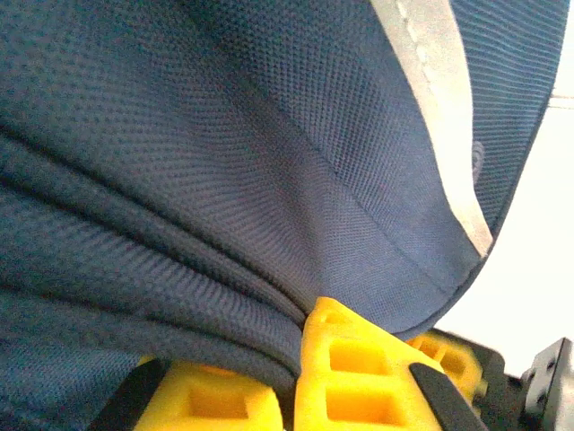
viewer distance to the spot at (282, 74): 74 millimetres
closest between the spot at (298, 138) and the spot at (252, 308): the spot at (252, 308)
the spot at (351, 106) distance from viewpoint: 84 millimetres
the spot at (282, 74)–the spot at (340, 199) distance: 38 millimetres
